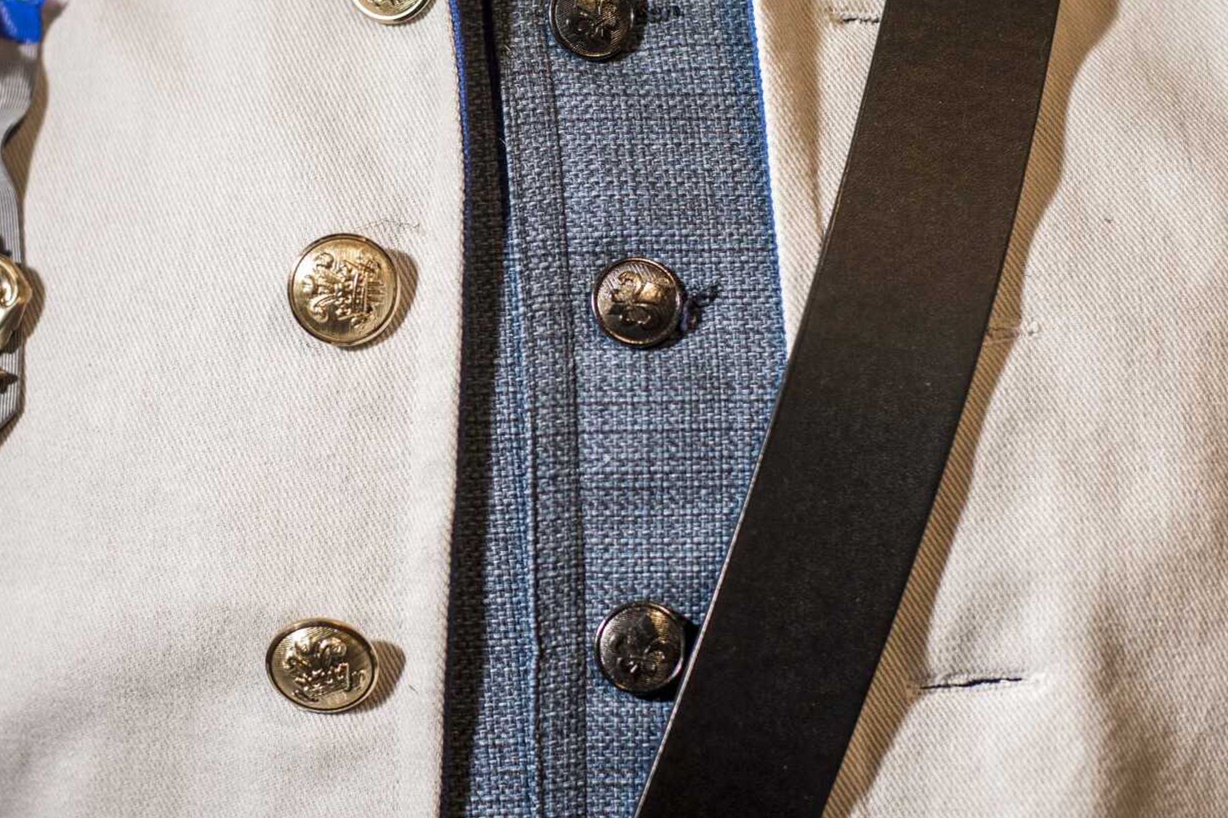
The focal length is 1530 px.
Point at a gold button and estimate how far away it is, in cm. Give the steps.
Pixel: (322, 665)
Edges: (266, 652), (375, 677)
Size in the image = √((375 - 266)² + (677 - 652)²) = 112 px
Physical size ≈ 2.2 cm
Distance from the camera = focal length × physical size / size in the image = 1530 × 2.2 / 112 = 30.1 cm
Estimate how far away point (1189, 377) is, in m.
0.305
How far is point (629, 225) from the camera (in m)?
0.311
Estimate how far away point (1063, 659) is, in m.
0.297
